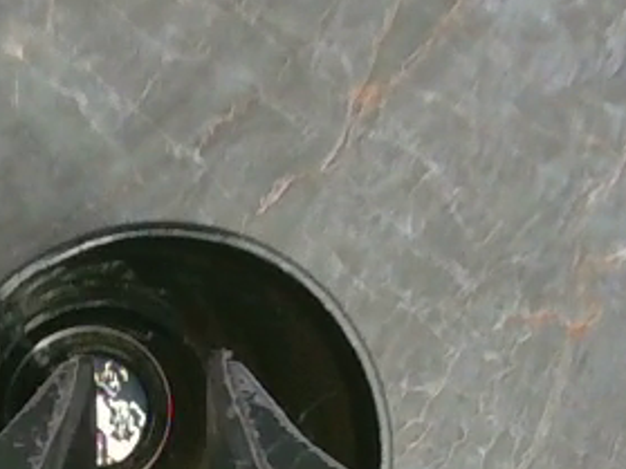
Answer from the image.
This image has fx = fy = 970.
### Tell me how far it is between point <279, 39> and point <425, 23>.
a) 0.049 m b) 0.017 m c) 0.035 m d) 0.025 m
a

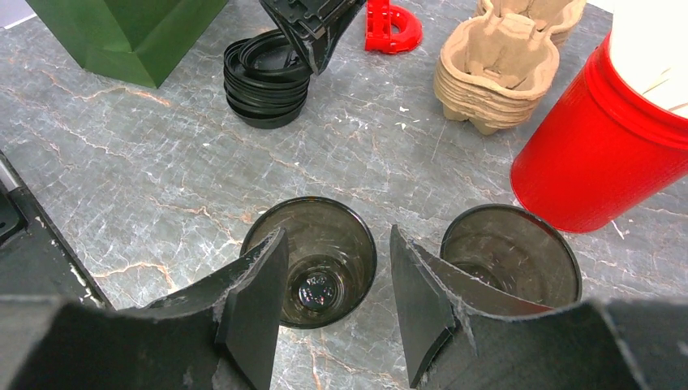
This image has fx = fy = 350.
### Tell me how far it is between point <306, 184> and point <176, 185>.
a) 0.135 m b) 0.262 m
a

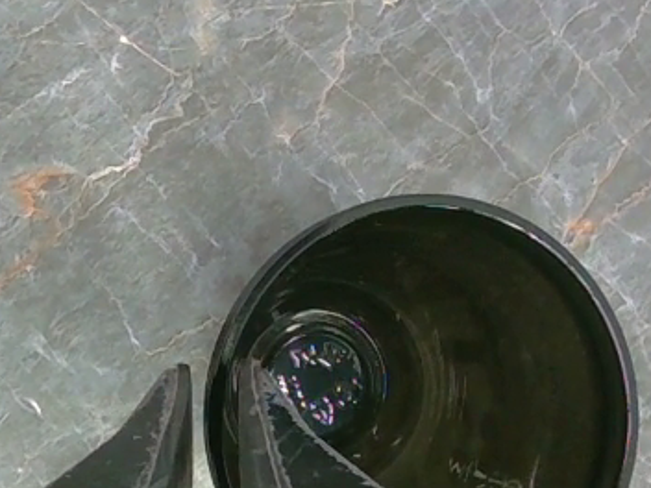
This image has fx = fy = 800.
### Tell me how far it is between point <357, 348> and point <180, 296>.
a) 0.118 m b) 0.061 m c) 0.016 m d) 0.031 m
b

